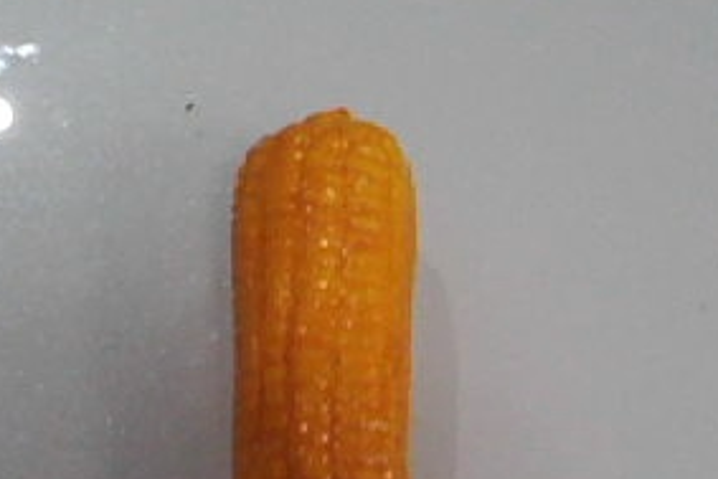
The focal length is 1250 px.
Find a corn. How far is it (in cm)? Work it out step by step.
Pixel: (323, 216)
Edge pixels: (234, 420), (409, 420)
Size in the image = 409 - 234 = 175 px
Physical size ≈ 3.8 cm
Depth = focal length × physical size / size in the image = 1250 × 3.8 / 175 = 27.1 cm
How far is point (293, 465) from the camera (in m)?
0.262
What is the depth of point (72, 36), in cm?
35.0
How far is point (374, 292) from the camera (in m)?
0.273
